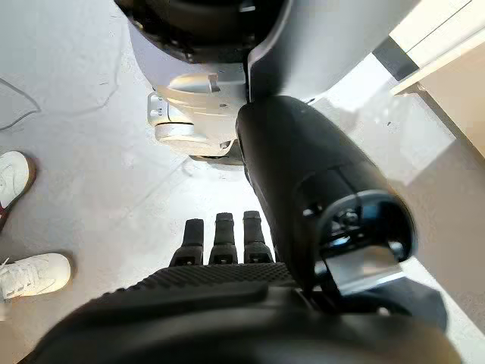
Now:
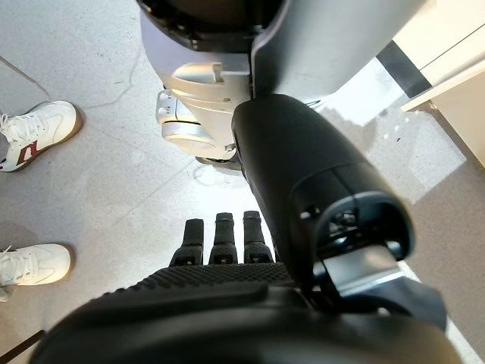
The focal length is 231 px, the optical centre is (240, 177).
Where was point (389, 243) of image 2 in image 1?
on the gripper
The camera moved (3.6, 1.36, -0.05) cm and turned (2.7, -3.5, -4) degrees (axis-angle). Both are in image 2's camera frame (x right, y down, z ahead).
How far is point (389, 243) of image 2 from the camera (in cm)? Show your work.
Match in image 1: it moves with the camera, so can't triangulate
Depth by eye ~ 5.3 cm
